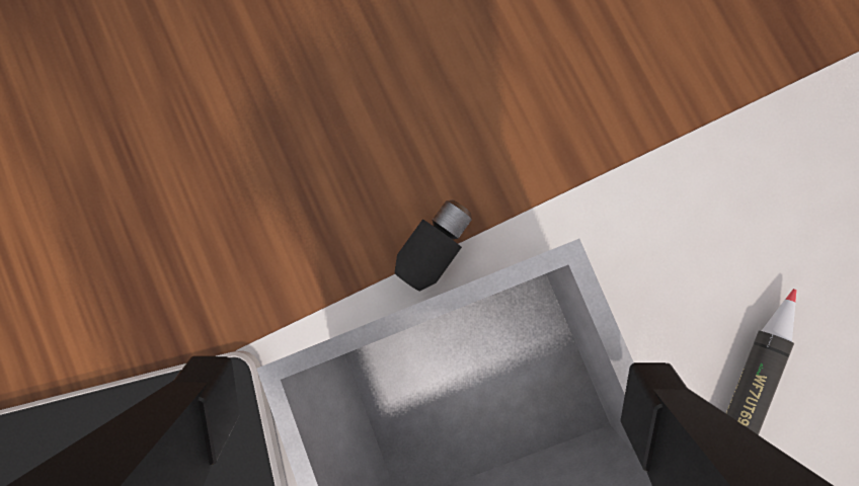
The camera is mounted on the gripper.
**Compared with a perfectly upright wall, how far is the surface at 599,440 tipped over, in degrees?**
About 0 degrees

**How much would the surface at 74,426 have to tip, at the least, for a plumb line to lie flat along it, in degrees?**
About 90 degrees

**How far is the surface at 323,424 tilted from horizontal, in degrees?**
About 90 degrees

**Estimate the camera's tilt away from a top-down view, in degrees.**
About 8 degrees

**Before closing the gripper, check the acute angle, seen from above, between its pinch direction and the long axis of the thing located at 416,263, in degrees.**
About 55 degrees

